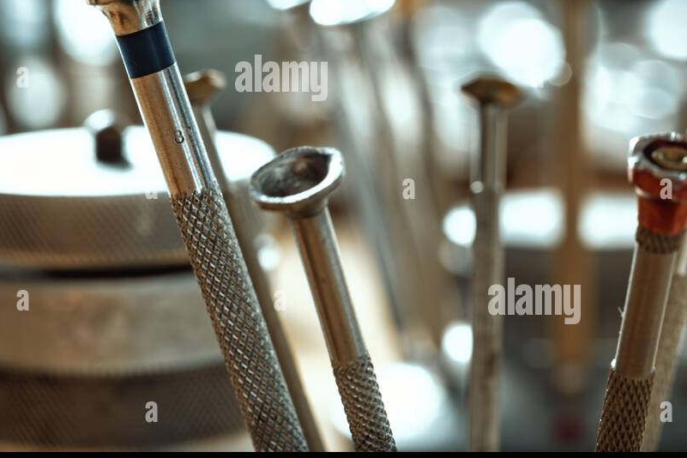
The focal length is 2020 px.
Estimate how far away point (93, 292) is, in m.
0.26
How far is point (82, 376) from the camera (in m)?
0.26
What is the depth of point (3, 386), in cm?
26.1
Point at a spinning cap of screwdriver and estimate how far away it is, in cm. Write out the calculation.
Position in the image: (671, 179)
Edges: (659, 232), (679, 134)
Size in pixels = √((679 - 659)² + (232 - 134)²) = 100 px
Actual size ≈ 1.0 cm
Depth = focal length · actual size / size in pixels = 2020 · 1.0 / 100 = 20.2 cm
